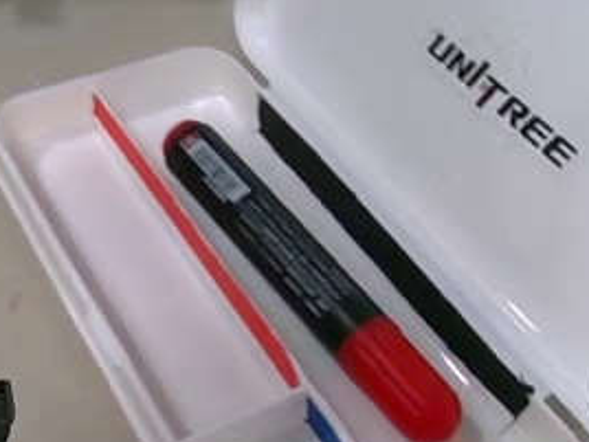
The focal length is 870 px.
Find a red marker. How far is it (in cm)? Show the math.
Position in the image: (374, 352)
Opposite edges: (289, 303), (335, 263)
Size in the image = sqrt((335 - 289)^2 + (303 - 263)^2) = 61 px
True size: about 1.6 cm
Distance from the camera = focal length * true size / size in the image = 870 * 1.6 / 61 = 22.8 cm
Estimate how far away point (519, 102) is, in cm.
20.7
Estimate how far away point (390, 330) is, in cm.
21.4
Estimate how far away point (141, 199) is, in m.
0.255
